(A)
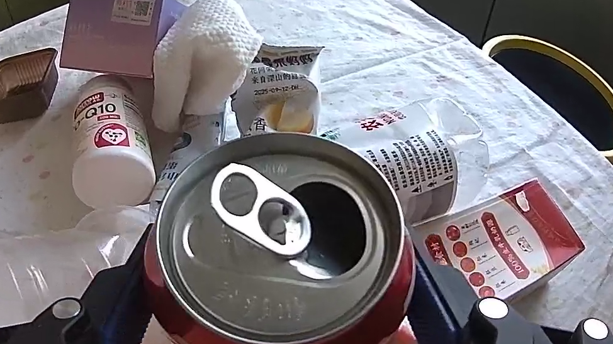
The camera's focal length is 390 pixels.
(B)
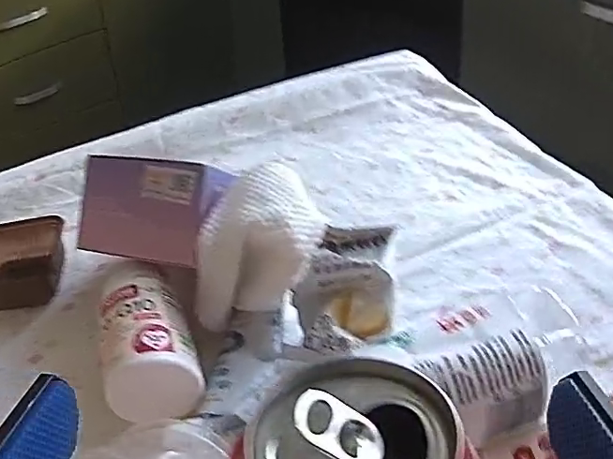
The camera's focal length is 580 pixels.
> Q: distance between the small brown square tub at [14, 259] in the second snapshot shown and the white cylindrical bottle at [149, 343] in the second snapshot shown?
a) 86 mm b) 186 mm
b
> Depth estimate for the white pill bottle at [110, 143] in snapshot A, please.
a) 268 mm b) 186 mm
b
